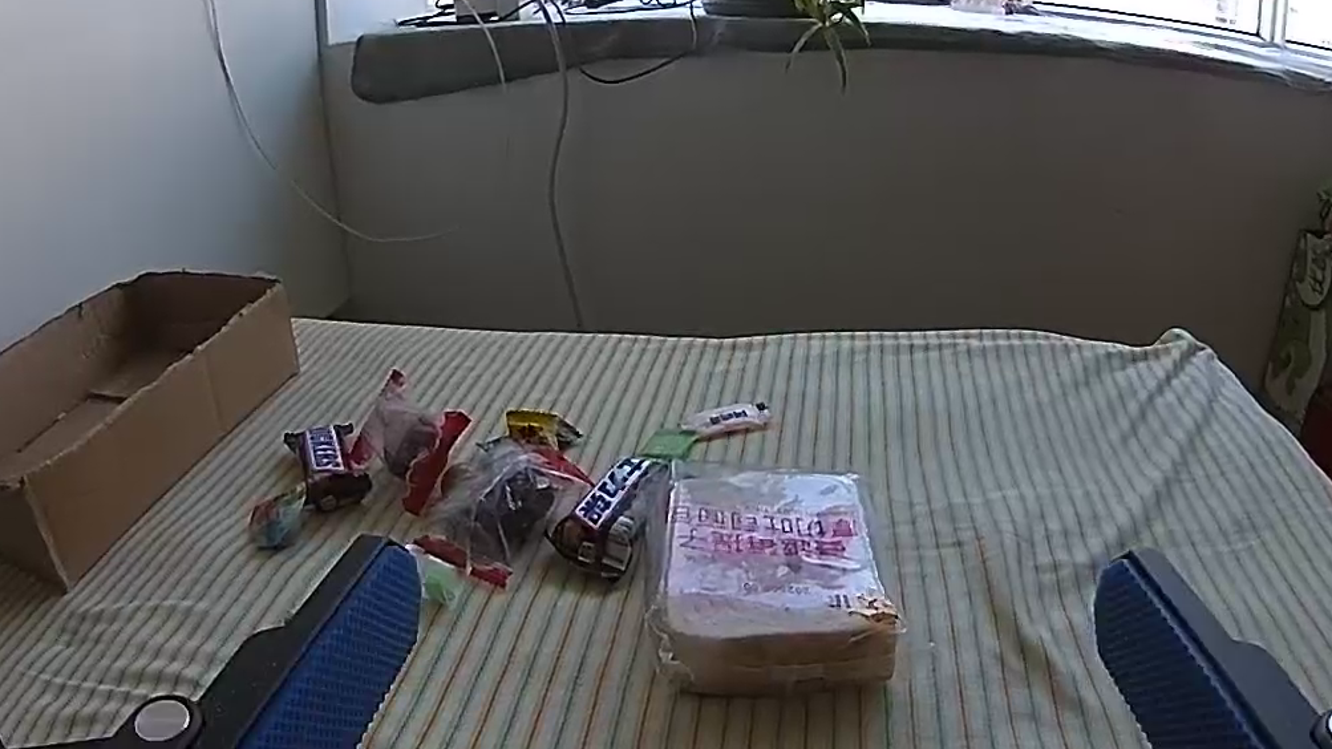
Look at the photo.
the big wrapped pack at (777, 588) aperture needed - 8 centimetres
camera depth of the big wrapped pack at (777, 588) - 26 centimetres
